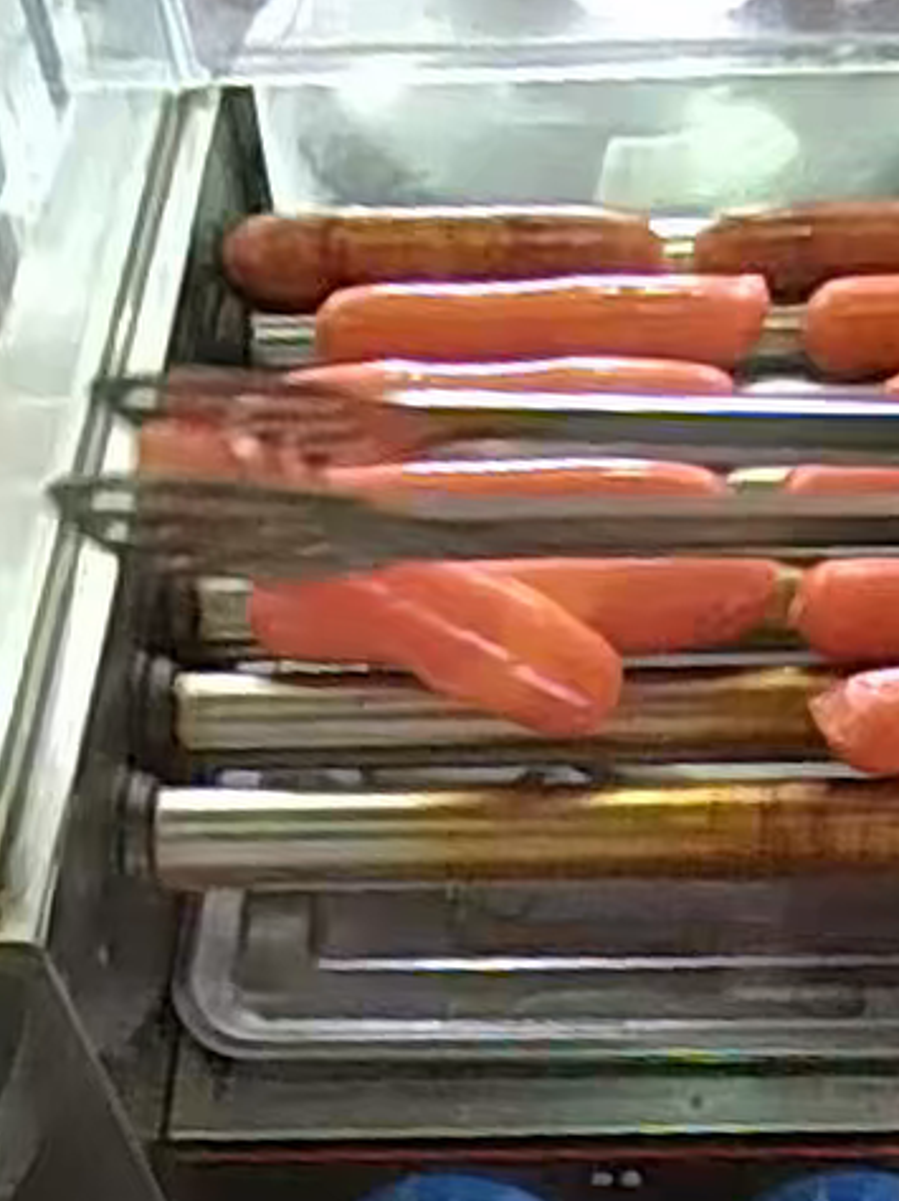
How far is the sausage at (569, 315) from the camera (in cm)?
51.4
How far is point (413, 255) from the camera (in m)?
0.524
